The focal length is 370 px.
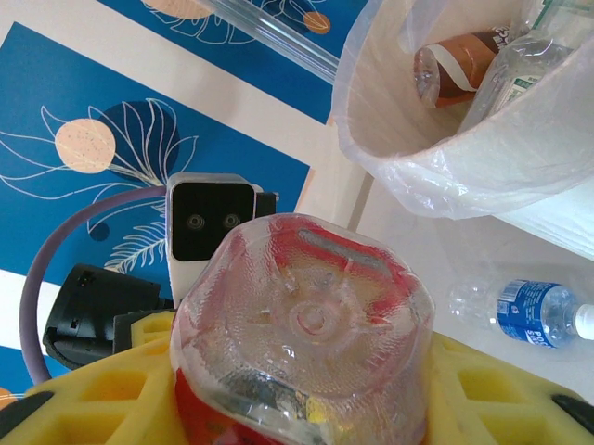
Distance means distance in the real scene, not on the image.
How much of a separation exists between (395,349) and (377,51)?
329 mm

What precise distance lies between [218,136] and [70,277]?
582 mm

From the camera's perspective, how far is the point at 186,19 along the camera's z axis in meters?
0.739

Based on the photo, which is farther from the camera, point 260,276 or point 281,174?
point 281,174

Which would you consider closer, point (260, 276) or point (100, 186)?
point (260, 276)

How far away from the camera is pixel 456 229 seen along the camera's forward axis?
0.556 metres

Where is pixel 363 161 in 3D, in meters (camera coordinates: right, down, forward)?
(0.048, -0.042, 0.255)

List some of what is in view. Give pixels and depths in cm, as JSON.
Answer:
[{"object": "bin", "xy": [445, 176], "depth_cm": 19.7}, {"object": "blue-labelled bottle", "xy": [534, 313], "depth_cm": 34.5}]

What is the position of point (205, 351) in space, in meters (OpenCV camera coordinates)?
(-0.017, 0.025, 0.070)

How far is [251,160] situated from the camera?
79.5cm

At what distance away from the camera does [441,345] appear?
0.081 meters

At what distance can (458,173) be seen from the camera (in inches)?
7.46

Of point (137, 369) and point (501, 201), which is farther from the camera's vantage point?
point (501, 201)

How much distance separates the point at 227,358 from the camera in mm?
68

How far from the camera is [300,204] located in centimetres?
84.1

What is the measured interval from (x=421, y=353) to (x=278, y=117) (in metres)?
0.793

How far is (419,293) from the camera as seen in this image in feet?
0.267

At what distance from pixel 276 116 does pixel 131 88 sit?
11.77 inches
